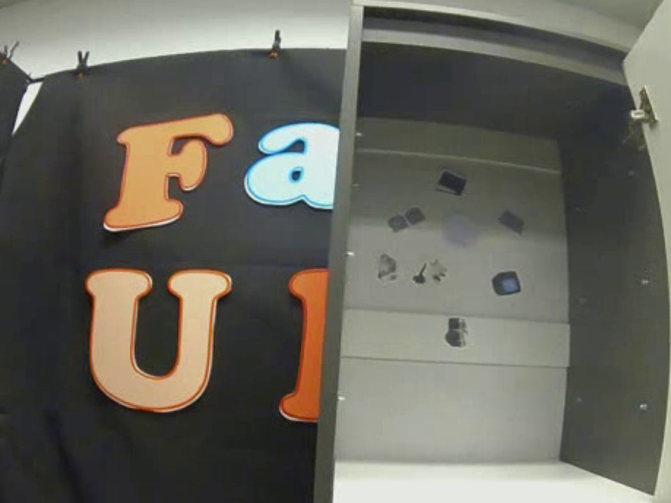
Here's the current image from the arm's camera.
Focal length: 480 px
**Question:** Depth comparison between point (x=86, y=411) and the cabinet at (x=478, y=389): which is farther? Reply in plain English.
**Answer:** Point (x=86, y=411) is the more distant one.

**Question:** Tell me which of point (x=427, y=284) and point (x=70, y=309) is more distant from the lens. Reply in plain English.
**Answer:** Point (x=70, y=309) is deeper.

**Question:** What is the depth value of point (x=222, y=380)? Reply in plain English.
**Answer:** I'd say 0.830 m.

**Question:** Tell me if point (x=130, y=344) is farther away than point (x=519, y=239).
**Answer:** yes

**Question:** How far away does point (x=300, y=405) sit from the point where this was shot? Reply in plain English.
**Answer:** It's about 0.813 m away.

